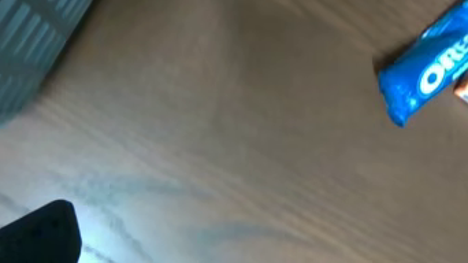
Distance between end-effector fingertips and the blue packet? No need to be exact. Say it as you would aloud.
thirty-five centimetres

